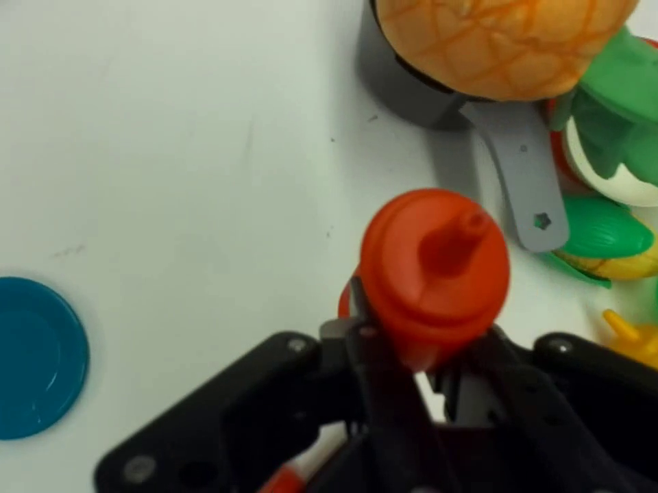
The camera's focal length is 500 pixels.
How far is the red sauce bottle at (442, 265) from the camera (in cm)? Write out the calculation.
Actual span ≈ 3.5 cm
Opposite edges: (370, 306), (501, 233)
Apparent span = √((501 − 370)² + (306 − 233)²) = 150 px
Depth = focal length × actual span / apparent span = 500 × 3.5 / 150 = 11.7 cm
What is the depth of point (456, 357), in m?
0.130
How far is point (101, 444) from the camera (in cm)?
31.0
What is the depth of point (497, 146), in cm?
23.6
